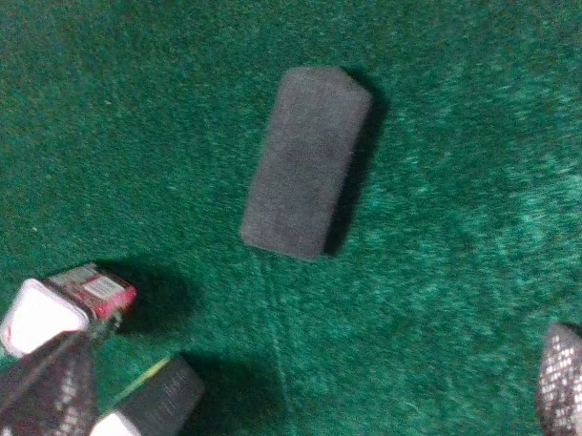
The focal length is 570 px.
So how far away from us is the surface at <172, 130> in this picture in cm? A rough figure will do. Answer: 39 cm
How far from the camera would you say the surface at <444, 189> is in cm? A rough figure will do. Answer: 37 cm
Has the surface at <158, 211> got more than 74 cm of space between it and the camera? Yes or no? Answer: no
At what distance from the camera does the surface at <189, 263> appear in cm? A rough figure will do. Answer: 39 cm
